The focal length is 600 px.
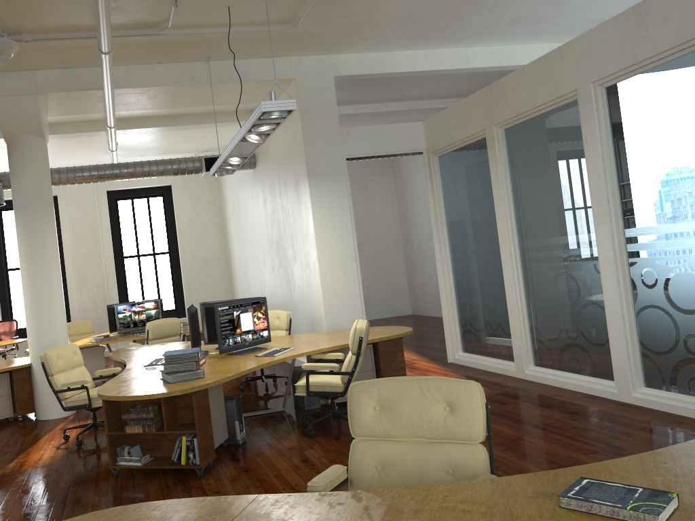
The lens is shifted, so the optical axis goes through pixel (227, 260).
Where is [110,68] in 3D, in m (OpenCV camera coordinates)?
(-1.31, -2.14, 6.72)

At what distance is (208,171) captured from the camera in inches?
414

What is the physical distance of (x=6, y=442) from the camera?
675cm

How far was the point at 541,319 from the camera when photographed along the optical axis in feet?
21.8

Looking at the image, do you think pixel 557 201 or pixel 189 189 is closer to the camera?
pixel 557 201

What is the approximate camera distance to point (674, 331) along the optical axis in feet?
16.5

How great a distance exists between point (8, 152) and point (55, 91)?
105cm

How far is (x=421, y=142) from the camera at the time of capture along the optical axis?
8.48 m

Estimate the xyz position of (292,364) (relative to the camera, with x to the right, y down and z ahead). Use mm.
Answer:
(737, 1170, 6758)

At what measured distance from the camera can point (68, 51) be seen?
7.16 meters

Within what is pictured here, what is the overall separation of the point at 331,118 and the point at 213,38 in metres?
2.02

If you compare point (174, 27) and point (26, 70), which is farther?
point (26, 70)

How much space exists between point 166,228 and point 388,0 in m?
9.18

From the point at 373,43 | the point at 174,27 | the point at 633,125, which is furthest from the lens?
the point at 373,43

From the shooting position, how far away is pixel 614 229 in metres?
5.45

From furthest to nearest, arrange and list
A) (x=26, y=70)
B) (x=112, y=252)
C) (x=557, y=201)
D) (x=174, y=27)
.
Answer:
(x=112, y=252) → (x=26, y=70) → (x=174, y=27) → (x=557, y=201)

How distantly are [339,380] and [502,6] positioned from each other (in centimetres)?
510

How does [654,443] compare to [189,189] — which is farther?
[189,189]

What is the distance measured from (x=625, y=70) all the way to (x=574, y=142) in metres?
0.86

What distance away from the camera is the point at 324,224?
818 centimetres

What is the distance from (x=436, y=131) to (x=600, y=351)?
11.8 ft

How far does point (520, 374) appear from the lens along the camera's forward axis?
22.9 ft

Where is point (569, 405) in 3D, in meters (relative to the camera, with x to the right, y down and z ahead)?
(3.20, 1.36, 5.64)
